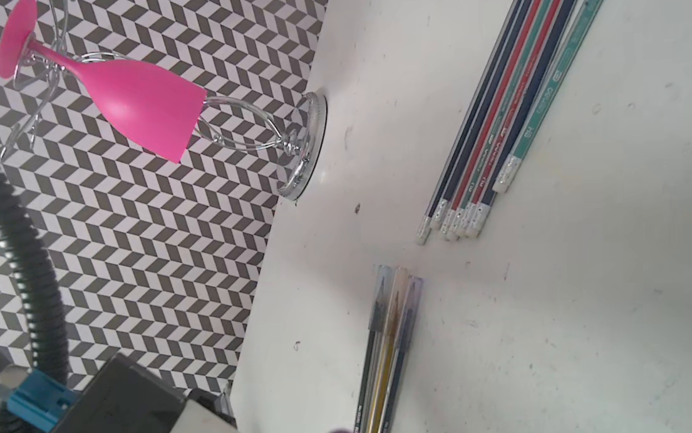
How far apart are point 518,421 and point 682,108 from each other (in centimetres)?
13.2

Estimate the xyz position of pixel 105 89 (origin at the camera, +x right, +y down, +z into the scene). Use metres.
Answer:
(-0.222, -0.108, 0.376)

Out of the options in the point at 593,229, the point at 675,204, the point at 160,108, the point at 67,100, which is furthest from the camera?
the point at 67,100

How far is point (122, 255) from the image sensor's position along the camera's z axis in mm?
619

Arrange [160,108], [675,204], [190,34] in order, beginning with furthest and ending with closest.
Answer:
[190,34] → [160,108] → [675,204]

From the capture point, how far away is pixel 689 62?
168 mm

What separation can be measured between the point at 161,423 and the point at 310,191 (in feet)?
1.347

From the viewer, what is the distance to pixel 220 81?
2.159 feet

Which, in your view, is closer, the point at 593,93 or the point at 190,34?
the point at 593,93

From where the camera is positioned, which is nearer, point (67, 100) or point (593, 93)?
point (593, 93)

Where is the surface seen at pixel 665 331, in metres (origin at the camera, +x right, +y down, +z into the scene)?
(0.108, 0.037, 0.150)

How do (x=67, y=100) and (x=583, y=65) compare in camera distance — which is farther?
(x=67, y=100)

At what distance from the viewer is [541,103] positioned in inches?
8.68

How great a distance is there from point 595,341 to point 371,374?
158 mm

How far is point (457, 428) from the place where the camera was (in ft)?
0.708

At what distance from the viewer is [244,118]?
671 millimetres

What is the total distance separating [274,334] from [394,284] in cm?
26.4

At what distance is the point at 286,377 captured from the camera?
1.430 feet

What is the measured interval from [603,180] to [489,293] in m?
0.071

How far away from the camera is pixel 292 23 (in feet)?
2.271

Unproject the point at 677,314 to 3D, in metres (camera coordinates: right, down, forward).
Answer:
(0.110, 0.031, 0.148)

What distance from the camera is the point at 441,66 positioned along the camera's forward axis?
0.320 m

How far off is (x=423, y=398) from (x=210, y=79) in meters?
0.567
